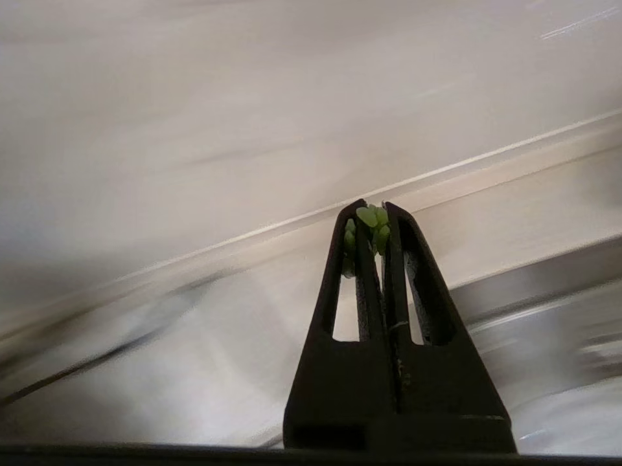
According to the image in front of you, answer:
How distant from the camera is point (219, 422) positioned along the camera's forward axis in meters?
0.412

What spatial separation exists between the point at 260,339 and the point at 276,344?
0.018 metres

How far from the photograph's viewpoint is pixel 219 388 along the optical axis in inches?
16.41

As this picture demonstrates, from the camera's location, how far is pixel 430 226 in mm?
406

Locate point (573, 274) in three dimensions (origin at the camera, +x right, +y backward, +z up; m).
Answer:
(0.265, -0.405, -0.041)

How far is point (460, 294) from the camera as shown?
411 mm

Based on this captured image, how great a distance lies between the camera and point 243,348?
418 millimetres

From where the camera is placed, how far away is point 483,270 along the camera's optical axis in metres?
0.411

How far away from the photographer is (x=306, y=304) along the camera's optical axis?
1.386ft

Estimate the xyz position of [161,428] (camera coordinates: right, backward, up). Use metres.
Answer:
(-0.147, -0.418, -0.193)

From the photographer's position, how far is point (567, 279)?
406 millimetres

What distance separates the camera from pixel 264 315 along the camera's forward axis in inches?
16.50

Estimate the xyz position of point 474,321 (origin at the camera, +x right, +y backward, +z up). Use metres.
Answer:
(0.165, -0.411, -0.089)
